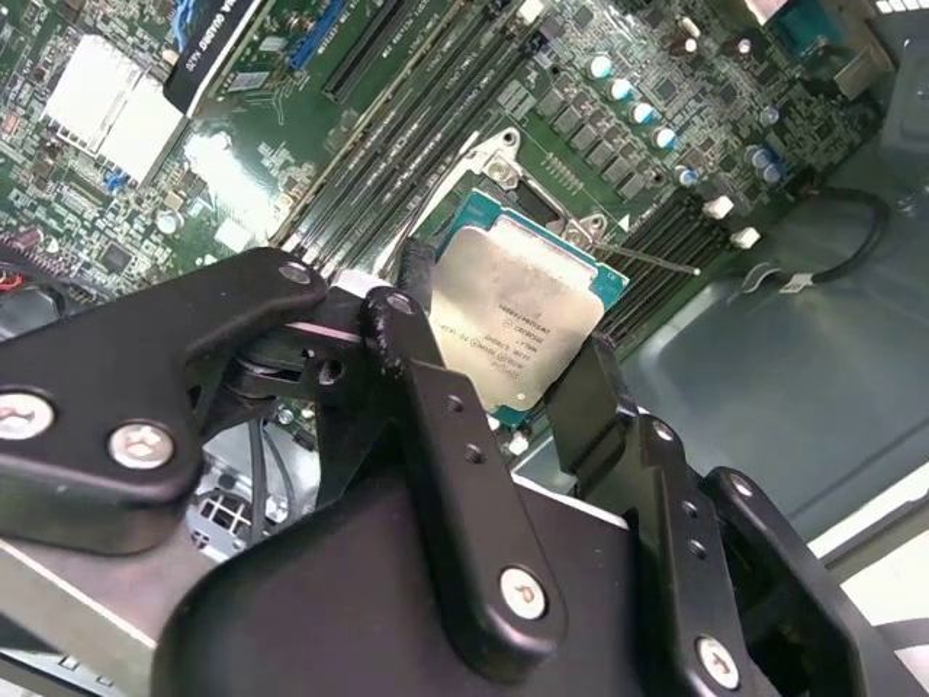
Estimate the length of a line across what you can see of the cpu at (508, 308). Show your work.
Real size ≈ 4.4 cm
Edge pixels: (435, 255), (574, 356)
Size in the image = sqrt((574 - 435)^2 + (356 - 255)^2) = 172 px
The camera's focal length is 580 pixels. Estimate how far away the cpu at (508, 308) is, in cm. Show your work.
Depth = focal length * real size / size in the image = 580 * 4.4 / 172 = 14.8 cm
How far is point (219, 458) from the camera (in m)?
0.338
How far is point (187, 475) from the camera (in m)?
0.060
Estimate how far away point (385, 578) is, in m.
0.063
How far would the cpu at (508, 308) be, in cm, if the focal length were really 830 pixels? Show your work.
Depth = focal length * real size / size in the image = 830 * 4.4 / 172 = 21.2 cm
